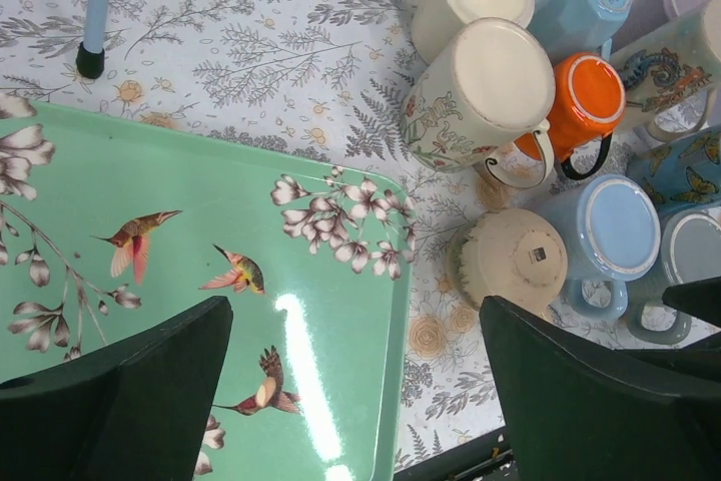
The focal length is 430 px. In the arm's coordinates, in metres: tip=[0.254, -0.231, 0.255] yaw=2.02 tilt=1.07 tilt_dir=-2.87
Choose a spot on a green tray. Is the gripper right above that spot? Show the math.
Green tray: at (54, 172)
Going straight down, the gripper lands at: (274, 310)
Gap right in the image ≈ -0.177 m
Gap up in the image ≈ 0.105 m
Image right, in the arm's axes = (cos(yaw), sin(yaw)) = (cos(2.02), sin(2.02)) = (-0.434, 0.901)
Image up, in the arm's axes = (-sin(yaw), cos(yaw)) = (-0.901, -0.434)
Move = gap right × image right + gap up × image up = -0.177 × (-0.434, 0.901) + 0.105 × (-0.901, -0.434) = (-0.018, -0.205) m
New position = tip + move = (0.254, -0.231) + (-0.018, -0.205) = (0.236, -0.436) m
Distance to move = √((-0.018)² + (-0.205)²) = 0.206 m
Lined up (within 0.02 m)? 0.206 ≥ 0.02, so no
